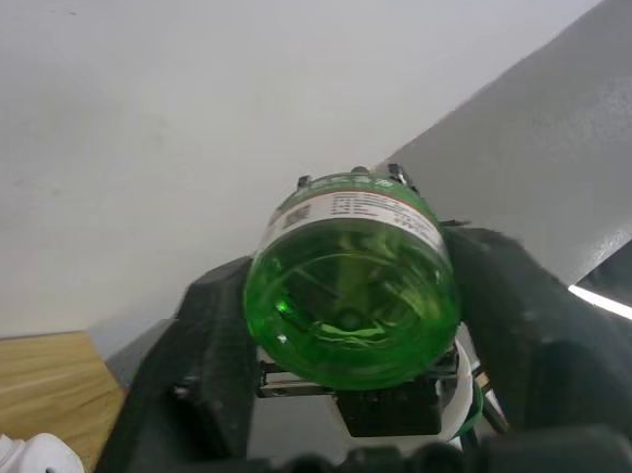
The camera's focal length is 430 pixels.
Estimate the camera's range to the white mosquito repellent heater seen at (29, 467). Close to 0.307 m.
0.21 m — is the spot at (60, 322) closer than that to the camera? No.
